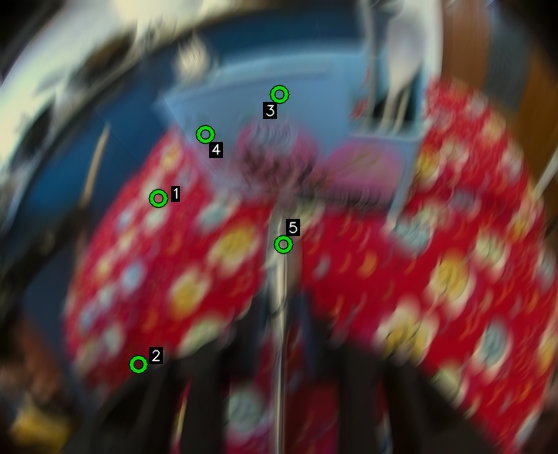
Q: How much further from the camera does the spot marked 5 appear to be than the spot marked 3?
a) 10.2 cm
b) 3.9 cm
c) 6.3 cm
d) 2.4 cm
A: b
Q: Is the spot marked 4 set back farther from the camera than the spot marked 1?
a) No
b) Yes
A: a
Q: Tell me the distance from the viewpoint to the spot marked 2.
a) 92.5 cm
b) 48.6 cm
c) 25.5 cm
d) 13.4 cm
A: d
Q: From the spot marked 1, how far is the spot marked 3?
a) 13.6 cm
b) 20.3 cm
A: b
